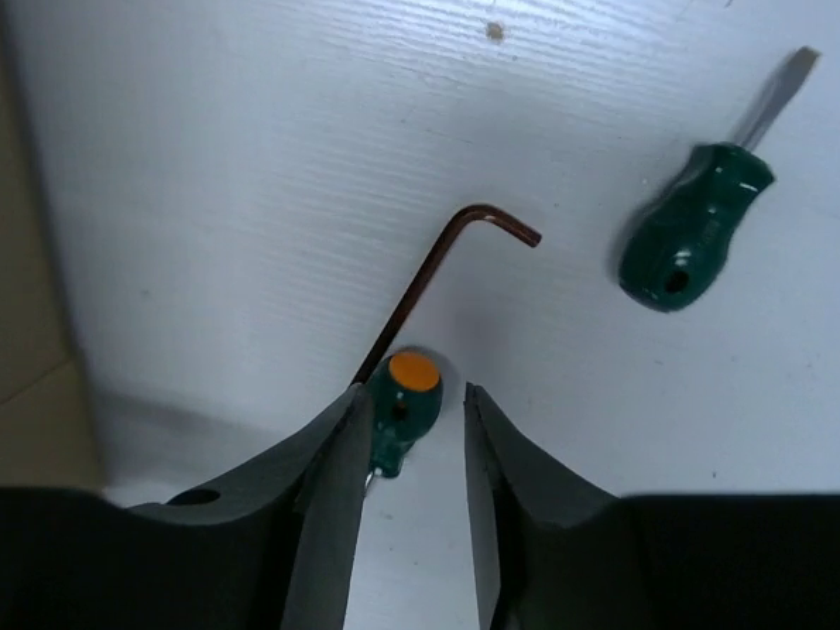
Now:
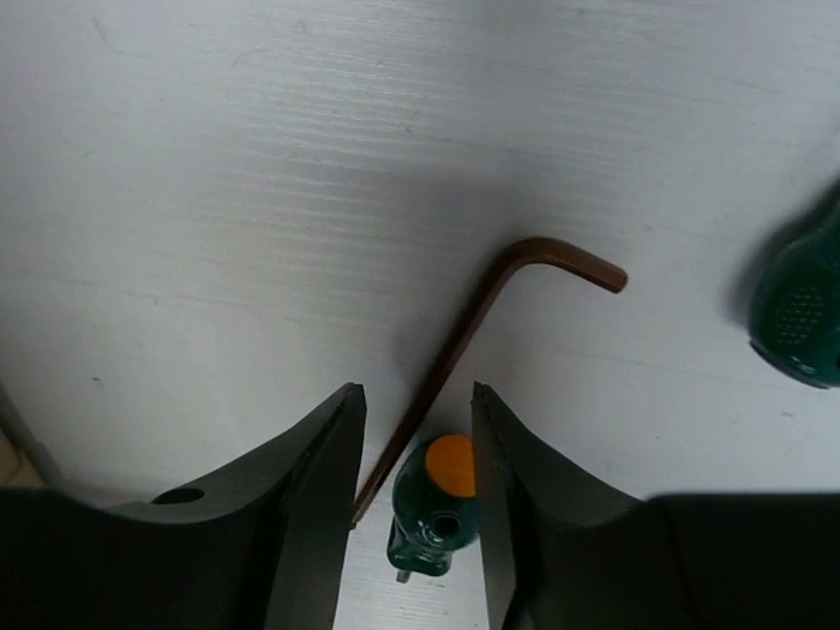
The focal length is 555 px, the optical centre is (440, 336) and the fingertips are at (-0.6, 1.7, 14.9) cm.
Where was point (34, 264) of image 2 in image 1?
[119, 192]
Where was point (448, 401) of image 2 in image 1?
[411, 326]
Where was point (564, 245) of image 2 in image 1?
[500, 211]
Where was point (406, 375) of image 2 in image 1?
[383, 304]
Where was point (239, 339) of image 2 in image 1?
[262, 267]
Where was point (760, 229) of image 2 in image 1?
[629, 207]
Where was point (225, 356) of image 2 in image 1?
[250, 280]
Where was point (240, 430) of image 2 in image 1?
[251, 344]
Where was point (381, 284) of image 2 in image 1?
[371, 230]
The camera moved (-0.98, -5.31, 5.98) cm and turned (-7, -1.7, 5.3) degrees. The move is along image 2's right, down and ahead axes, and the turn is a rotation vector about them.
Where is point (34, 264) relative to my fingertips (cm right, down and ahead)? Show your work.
Match in image 1: (119, 192)
Lens distortion: small
Corrected for the turn = (119, 192) rotated by (7, 1.7, -5.3) degrees = (114, 151)
Parallax in y = 151 - 264 = -113 px
Pixels from centre = 151 - 336 = -185 px
Depth = (focal length * move down - pixels from centre * move ahead) / parallax = (555 * (-5.31) - (-185) * 5.98) / (-113) = (-2947.05 - (-1106.3)) / (-113) = -1840.75 / (-113) = 16.3 cm
Right of the camera ~ -12.1 cm
Down from the camera ~ -2.1 cm
From the fingertips = (right, down, depth) - fingertips = (-12.1, -2.1, 16.3) - (-0.6, 1.7, 14.9) = (-11.5, -3.8, 1.4) cm
Between the fingers? no
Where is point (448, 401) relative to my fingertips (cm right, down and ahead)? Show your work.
Match in image 1: (411, 326)
Lens distortion: small
Corrected for the turn = (411, 326) rotated by (7, 1.7, -5.3) degrees = (423, 260)
Parallax in y = 260 - 401 = -141 px
Pixels from centre = 260 - 336 = -76 px
Depth = (focal length * move down - pixels from centre * move ahead) / parallax = (555 * (-5.31) - (-76) * 5.98) / (-141) = (-2947.05 - (-454.48)) / (-141) = -2492.57 / (-141) = 17.7 cm
Right of the camera = (x - centre x) * depth / focal length = (448 - 440) * 17.7 / 555 = 0.3 cm
Down from the camera = (y - centre y) * depth / focal length = (401 - 336) * 17.7 / 555 = 2.1 cm
From the fingertips = (right, down, depth) - fingertips = (0.3, 2.1, 17.7) - (-0.6, 1.7, 14.9) = (0.9, 0.4, 2.8) cm
Between the fingers? no
